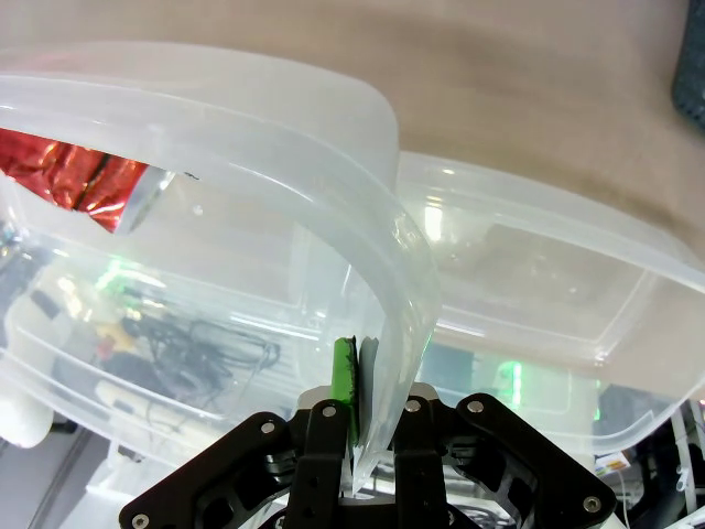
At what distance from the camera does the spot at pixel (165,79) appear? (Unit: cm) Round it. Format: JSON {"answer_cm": 27}
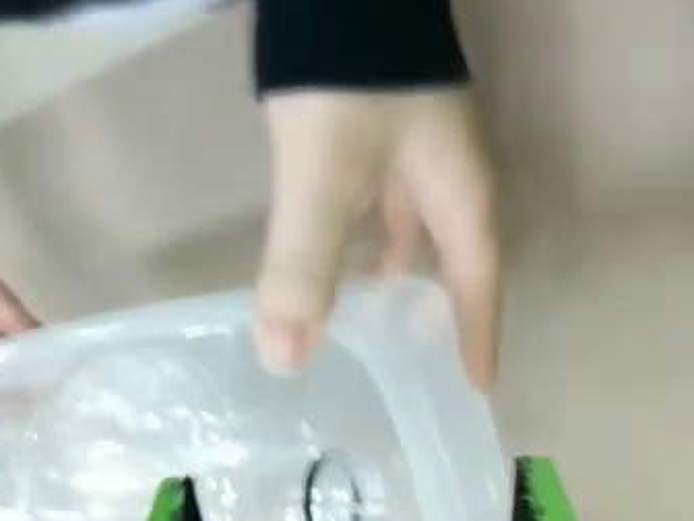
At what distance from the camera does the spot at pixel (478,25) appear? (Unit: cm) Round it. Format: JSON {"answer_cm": 34}
